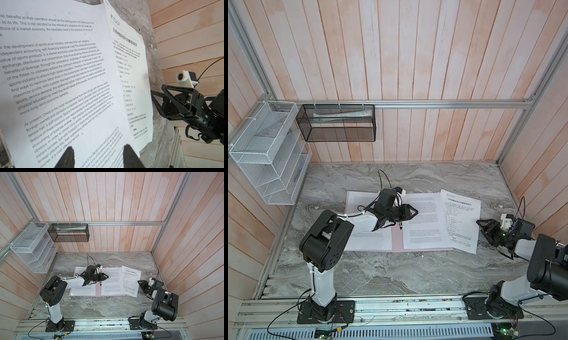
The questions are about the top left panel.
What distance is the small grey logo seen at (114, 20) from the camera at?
It's roughly 279 mm from the lens.
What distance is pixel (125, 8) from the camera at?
It's roughly 335 mm from the lens.
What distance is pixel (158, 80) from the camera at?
It's roughly 497 mm from the lens.
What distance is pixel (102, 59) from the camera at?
It's roughly 217 mm from the lens.
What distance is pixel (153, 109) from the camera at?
It's roughly 404 mm from the lens.
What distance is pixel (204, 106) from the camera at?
It's roughly 365 mm from the lens.
